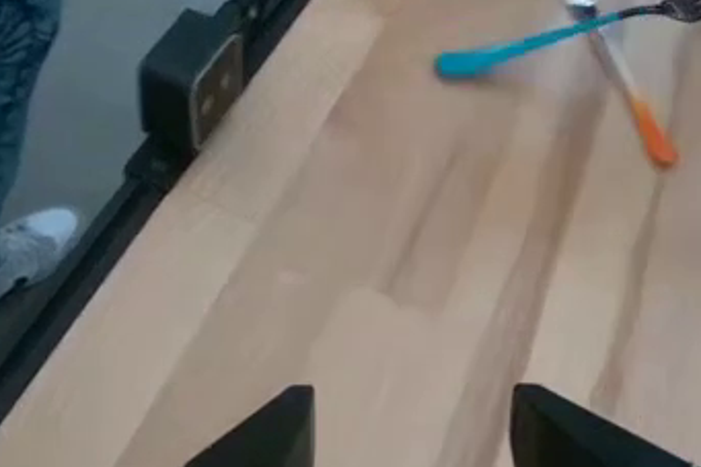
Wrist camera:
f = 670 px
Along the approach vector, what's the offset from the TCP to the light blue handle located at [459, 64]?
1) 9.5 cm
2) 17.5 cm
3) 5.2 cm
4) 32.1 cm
4
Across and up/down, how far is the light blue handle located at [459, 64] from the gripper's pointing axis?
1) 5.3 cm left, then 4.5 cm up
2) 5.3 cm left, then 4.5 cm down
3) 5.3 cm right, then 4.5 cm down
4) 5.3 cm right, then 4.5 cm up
4
